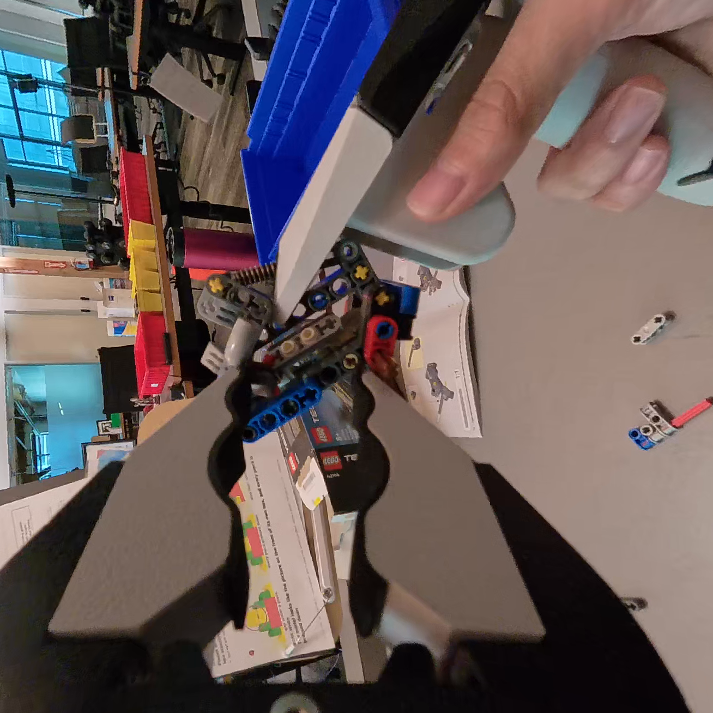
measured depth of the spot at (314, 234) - 5.4 in
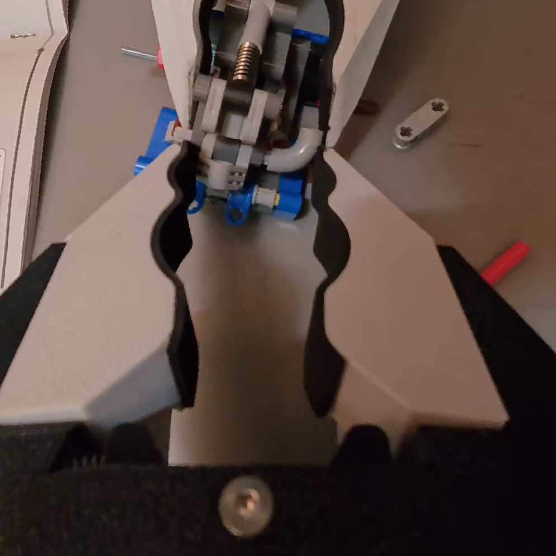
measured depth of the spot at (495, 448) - 2.6 in
